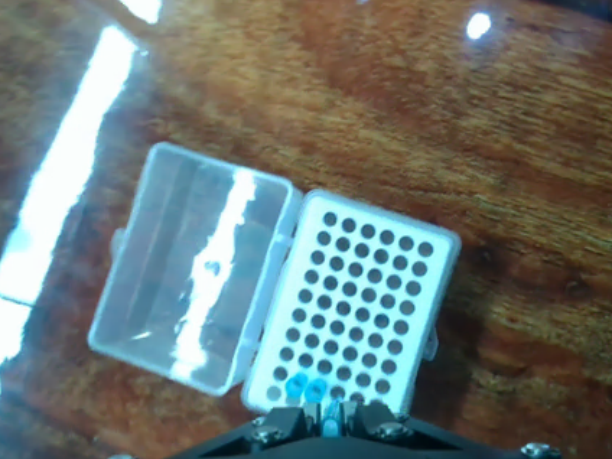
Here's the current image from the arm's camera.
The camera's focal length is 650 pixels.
Estimate, in the real 3D scene, the distance from point (64, 228) to point (300, 65). Answer in a sentence. -> I get 7.0 in.
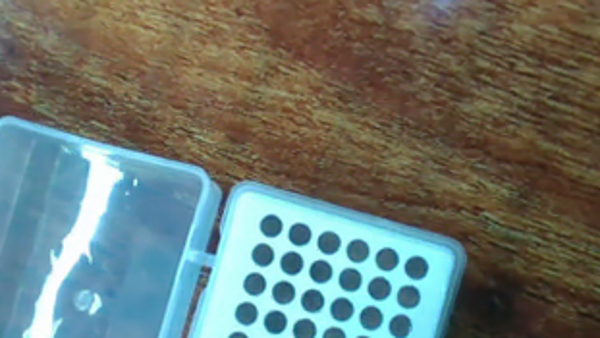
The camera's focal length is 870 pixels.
Estimate, in the real 3D scene, the distance from point (282, 120) to point (147, 203). Answer in a sentence. -> I get 2.6 in.
